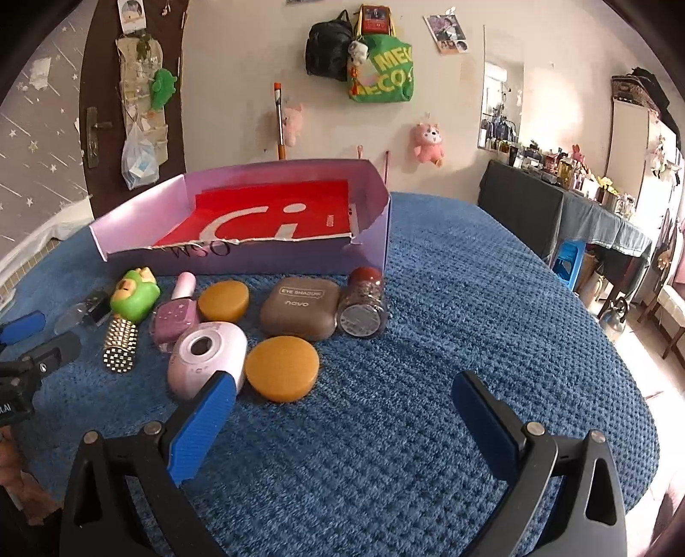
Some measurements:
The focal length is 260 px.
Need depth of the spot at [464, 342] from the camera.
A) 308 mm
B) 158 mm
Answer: B) 158 mm
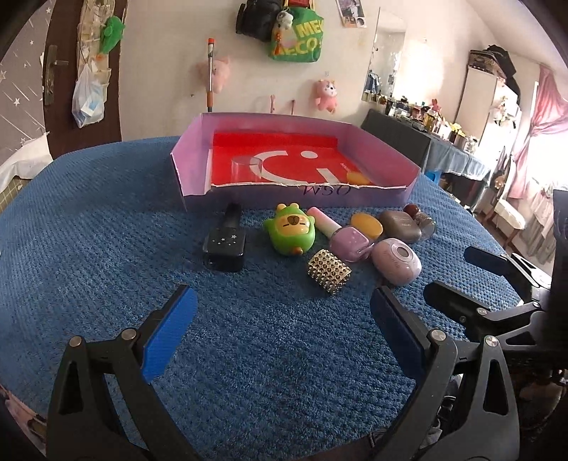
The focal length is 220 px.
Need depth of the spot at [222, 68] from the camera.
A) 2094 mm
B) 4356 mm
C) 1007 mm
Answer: C) 1007 mm
